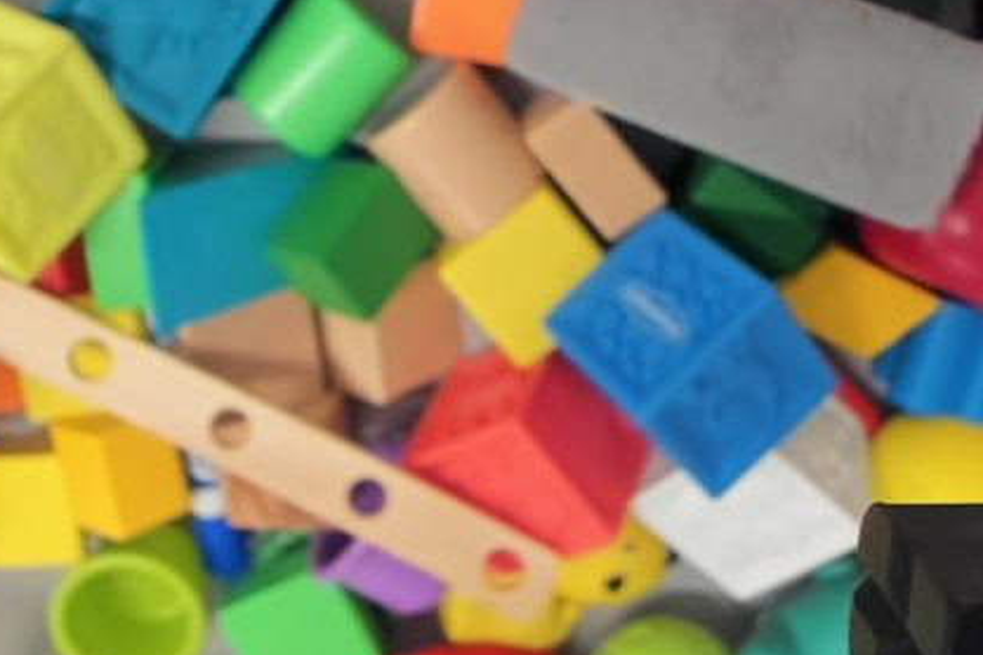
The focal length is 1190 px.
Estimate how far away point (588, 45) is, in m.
0.34
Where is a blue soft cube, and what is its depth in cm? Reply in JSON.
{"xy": [673, 326], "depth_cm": 34.2}
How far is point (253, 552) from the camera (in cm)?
44.7
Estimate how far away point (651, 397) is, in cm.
32.8
